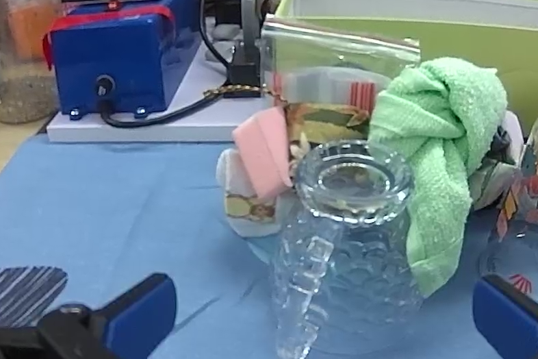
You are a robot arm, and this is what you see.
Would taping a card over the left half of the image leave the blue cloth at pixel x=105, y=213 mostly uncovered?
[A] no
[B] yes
[A] no
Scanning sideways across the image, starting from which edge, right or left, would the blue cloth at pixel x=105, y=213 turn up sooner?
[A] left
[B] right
[A] left
